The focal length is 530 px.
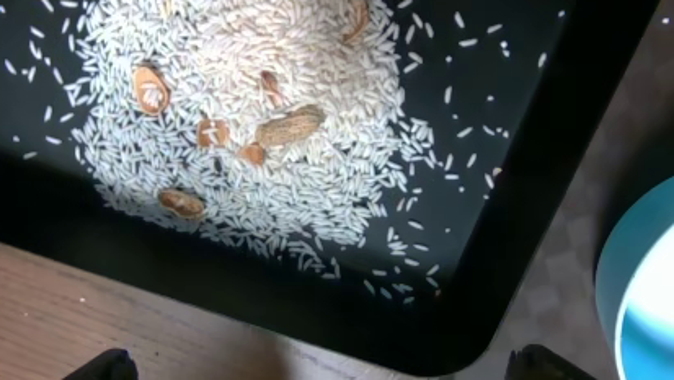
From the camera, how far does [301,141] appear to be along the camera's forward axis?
0.713 ft

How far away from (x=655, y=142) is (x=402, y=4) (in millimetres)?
117

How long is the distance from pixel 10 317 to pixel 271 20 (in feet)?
0.63

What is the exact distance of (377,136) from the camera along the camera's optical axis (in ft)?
0.71

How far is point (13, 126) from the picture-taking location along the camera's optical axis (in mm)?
221

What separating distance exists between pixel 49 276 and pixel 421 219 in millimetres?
174

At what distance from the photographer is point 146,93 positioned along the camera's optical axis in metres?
0.21

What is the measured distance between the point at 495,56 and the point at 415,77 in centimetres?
3.2

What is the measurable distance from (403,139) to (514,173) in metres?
0.05

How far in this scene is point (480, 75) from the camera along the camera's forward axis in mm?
211

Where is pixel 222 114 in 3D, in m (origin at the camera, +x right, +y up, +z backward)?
(-0.047, 0.031, -0.215)

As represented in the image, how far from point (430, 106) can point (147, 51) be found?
116 mm

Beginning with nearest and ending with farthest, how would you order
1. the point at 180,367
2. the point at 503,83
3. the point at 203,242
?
the point at 503,83 → the point at 203,242 → the point at 180,367

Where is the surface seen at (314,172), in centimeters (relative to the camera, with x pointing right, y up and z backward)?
(-1.0, 0.8, -22.2)

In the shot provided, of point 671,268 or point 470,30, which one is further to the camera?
point 671,268

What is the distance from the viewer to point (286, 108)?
210 mm

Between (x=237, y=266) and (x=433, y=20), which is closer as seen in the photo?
(x=433, y=20)

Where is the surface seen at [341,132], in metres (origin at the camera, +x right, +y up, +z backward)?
(0.002, 0.023, -0.216)

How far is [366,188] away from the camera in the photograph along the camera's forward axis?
22.4 centimetres

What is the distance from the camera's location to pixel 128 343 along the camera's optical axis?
0.25 m

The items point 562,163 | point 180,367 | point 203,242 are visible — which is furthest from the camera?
point 180,367

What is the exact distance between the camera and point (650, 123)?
0.706 feet

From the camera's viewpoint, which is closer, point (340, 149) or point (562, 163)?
point (562, 163)
